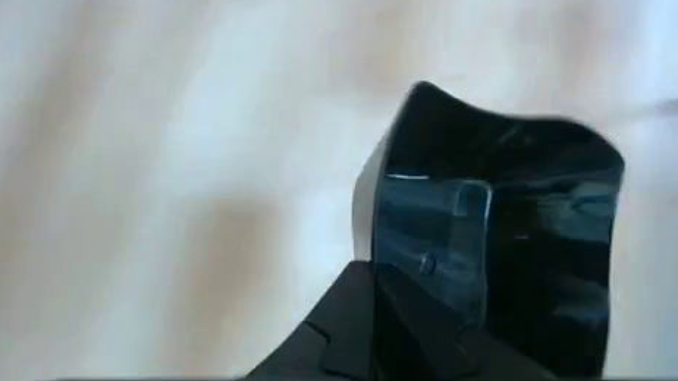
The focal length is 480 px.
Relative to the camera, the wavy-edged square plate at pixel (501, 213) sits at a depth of 14 centimeters.
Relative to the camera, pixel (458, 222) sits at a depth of 14 centimeters.
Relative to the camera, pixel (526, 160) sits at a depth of 14 centimeters.
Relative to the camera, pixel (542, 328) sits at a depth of 14 centimeters.
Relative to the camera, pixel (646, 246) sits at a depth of 34 centimeters.
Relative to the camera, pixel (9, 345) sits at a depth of 18 centimeters.
